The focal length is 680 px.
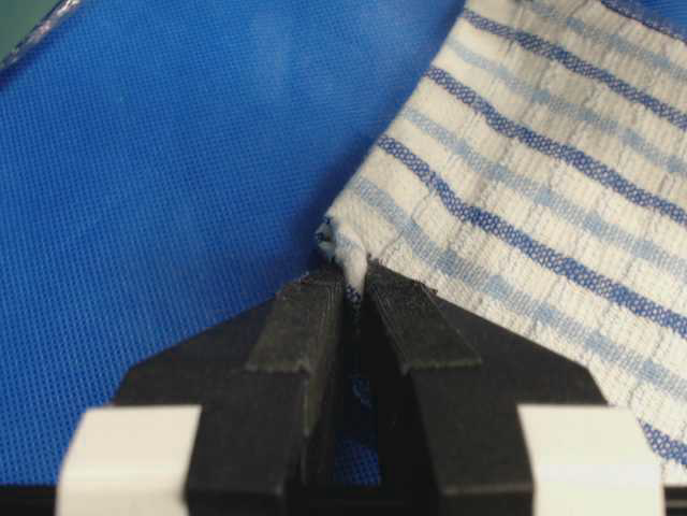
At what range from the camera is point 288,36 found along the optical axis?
188mm

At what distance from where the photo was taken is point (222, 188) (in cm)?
17.1

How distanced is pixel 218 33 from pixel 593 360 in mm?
130

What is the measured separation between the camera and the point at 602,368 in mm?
166

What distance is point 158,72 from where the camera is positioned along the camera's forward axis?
0.601ft

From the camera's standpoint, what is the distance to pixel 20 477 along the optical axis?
0.145m

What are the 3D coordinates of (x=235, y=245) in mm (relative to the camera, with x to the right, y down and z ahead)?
(-23, -2, 165)

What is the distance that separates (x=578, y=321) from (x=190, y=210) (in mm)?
100

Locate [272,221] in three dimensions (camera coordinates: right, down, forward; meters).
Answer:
(-0.015, -0.008, 0.167)

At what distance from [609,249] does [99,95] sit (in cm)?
13.8

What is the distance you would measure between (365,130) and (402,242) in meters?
0.031

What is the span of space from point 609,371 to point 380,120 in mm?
85

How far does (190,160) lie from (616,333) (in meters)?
0.115

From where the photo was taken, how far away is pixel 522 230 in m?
0.174

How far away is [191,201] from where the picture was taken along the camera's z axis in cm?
16.9

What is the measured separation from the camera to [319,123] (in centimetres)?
17.8

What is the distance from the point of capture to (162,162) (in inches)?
6.82

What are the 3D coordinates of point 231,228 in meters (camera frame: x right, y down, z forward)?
(-0.024, -0.006, 0.167)
